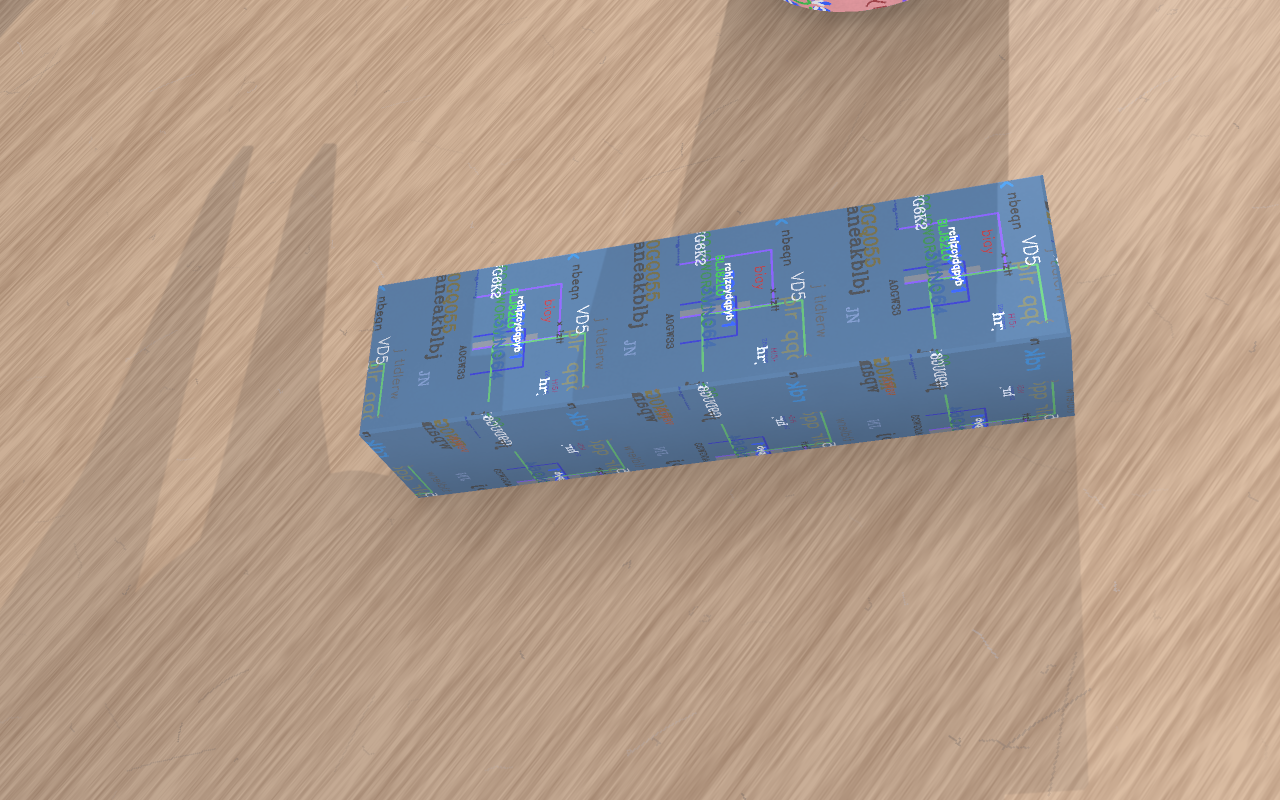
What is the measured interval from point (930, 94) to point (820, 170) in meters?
0.040

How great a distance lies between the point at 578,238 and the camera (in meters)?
0.423

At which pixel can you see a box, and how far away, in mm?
(725, 344), 341 mm

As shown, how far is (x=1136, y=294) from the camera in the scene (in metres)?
0.360

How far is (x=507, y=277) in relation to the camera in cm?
37.1

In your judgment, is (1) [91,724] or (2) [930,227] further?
(1) [91,724]

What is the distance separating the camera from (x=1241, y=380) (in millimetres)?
340

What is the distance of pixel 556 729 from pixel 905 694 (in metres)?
0.086

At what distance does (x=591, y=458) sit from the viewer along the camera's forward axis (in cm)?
37.0

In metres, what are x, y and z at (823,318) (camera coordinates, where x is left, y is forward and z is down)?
(-0.044, 0.337, -0.020)

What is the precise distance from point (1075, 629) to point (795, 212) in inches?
5.75

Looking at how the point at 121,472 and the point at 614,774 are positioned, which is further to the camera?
the point at 121,472

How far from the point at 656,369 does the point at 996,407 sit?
8.4cm

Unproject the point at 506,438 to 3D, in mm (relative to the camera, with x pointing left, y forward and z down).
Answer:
(34, 361, 10)

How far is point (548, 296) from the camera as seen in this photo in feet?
1.195

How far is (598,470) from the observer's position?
37.5 centimetres

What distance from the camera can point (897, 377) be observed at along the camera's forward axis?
1.091ft

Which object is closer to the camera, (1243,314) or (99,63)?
(1243,314)
